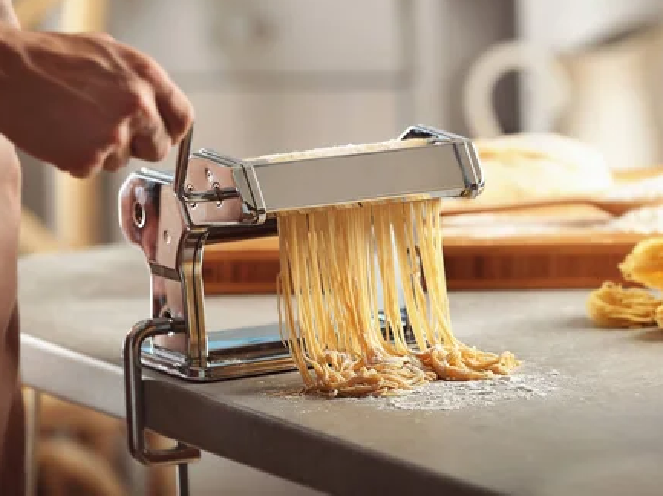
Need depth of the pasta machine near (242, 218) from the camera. 4.3 ft
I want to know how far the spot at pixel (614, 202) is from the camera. 5.6 ft
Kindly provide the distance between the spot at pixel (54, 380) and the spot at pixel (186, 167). 0.8 ft
